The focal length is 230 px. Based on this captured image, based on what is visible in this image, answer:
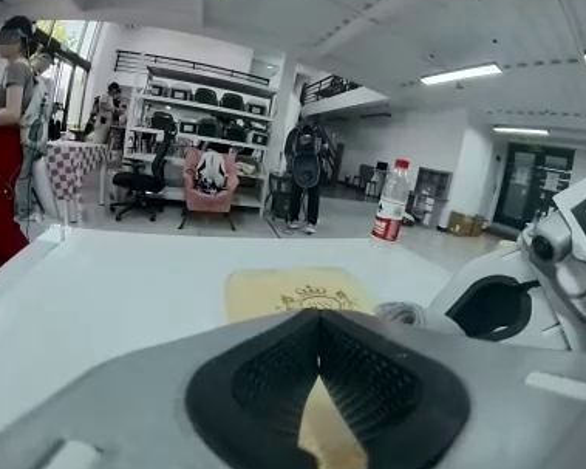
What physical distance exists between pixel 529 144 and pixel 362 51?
5262 millimetres

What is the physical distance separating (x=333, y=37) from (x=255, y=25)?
120.9 centimetres

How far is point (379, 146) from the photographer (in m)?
5.402

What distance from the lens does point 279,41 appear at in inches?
118.35

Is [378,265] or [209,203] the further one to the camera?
[209,203]

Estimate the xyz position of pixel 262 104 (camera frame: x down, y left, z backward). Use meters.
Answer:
(-1.945, 0.502, -3.179)

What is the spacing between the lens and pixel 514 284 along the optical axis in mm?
124

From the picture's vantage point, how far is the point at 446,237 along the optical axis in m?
4.145

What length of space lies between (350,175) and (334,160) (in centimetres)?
62.1

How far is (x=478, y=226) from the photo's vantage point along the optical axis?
4.460 m

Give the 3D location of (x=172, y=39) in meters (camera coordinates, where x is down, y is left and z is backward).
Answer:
(-4.117, 2.789, -3.779)

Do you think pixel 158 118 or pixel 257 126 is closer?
pixel 158 118

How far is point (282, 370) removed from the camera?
0.083m

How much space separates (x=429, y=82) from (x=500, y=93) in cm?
164.7

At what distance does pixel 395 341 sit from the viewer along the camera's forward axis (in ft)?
0.238

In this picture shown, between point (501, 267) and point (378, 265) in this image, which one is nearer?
point (501, 267)

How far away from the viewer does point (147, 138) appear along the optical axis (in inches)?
108.84

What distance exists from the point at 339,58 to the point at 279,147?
197.5 cm

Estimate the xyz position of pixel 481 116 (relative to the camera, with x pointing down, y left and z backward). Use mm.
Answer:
(-2559, -4296, -3877)

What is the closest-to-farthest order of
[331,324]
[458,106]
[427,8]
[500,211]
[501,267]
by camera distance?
[331,324] < [501,267] < [427,8] < [458,106] < [500,211]

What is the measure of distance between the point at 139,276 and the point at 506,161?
7566 millimetres

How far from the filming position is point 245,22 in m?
2.612

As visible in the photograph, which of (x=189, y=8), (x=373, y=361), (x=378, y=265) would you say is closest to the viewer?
(x=373, y=361)
